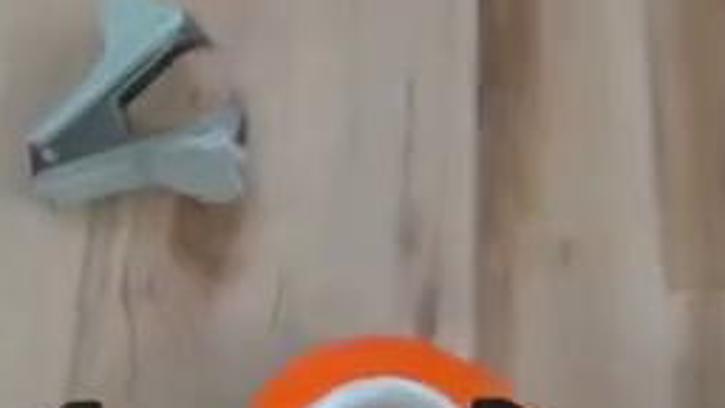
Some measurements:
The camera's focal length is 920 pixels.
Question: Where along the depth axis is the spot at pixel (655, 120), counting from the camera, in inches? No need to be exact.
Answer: ~10 inches

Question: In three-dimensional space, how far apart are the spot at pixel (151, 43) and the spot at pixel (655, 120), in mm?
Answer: ~129 millimetres

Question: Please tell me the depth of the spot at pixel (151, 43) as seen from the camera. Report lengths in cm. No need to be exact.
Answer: ~22 centimetres

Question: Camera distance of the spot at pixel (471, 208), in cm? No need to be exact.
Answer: ~24 centimetres

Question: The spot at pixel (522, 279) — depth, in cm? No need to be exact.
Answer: ~23 centimetres

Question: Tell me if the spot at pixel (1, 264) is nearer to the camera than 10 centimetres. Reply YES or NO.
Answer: NO

